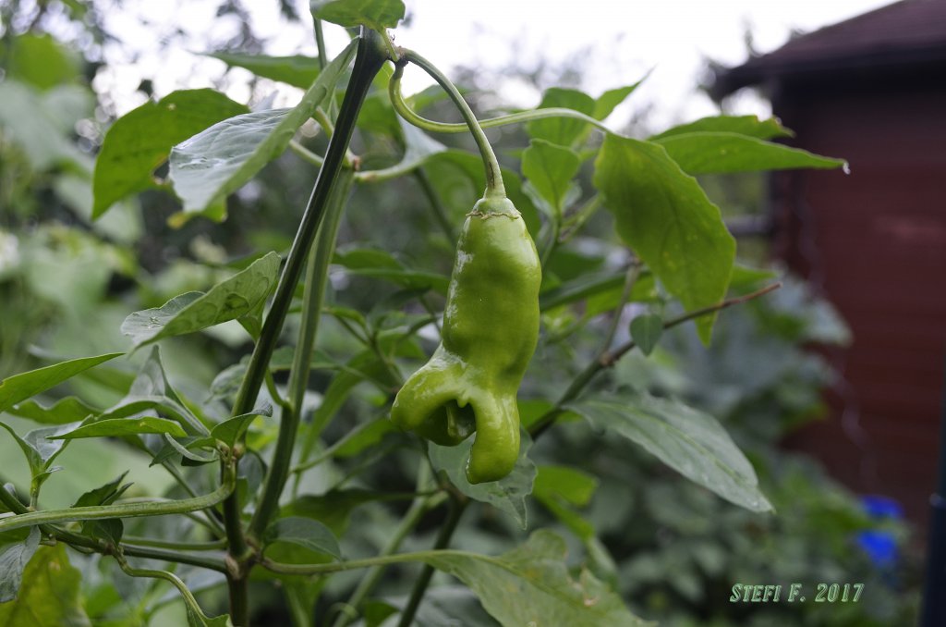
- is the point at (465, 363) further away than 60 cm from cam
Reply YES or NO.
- NO.
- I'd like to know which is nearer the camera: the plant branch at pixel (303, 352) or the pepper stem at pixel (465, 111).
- The pepper stem, by the look of it.
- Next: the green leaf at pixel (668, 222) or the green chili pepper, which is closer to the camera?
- The green chili pepper is nearer.
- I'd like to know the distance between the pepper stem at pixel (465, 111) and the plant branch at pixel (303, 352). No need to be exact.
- Straight line: 11 cm.
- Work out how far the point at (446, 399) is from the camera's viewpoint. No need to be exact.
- Approximately 35 cm.
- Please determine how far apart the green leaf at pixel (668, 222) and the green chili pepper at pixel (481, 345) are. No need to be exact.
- 10 cm
